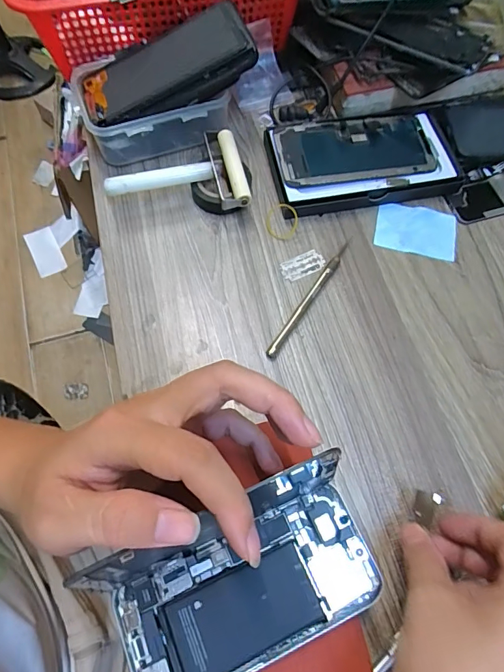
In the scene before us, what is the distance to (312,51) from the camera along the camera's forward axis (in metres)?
0.429

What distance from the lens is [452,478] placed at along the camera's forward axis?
1.024 ft

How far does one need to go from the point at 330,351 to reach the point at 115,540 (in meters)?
0.223

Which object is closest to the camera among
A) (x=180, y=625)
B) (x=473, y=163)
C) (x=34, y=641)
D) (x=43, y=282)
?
(x=180, y=625)

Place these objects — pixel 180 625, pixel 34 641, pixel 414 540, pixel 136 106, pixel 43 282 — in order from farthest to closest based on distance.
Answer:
pixel 43 282 > pixel 136 106 > pixel 34 641 > pixel 414 540 > pixel 180 625

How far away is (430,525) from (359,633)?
7.9cm

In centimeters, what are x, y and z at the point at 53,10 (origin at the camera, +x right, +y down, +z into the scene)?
(-17.6, -28.8, 37.2)

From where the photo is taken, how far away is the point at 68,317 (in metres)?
1.153

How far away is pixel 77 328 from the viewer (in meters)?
1.134

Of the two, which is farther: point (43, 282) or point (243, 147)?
point (43, 282)

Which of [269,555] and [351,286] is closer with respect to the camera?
[269,555]

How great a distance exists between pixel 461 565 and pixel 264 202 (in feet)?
1.069

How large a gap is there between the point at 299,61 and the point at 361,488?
427 mm

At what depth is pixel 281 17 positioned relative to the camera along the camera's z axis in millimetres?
432

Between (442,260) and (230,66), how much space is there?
252mm

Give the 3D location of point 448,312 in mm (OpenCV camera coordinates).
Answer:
(171, -20, 364)

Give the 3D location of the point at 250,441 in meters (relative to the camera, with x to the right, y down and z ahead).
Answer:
(-0.001, 0.063, 0.253)

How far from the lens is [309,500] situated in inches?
10.19

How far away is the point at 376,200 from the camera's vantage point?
39.9 centimetres

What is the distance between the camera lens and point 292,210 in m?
0.382

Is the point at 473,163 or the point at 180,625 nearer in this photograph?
the point at 180,625

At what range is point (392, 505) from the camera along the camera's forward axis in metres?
0.304

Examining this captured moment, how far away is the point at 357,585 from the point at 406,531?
0.052 meters
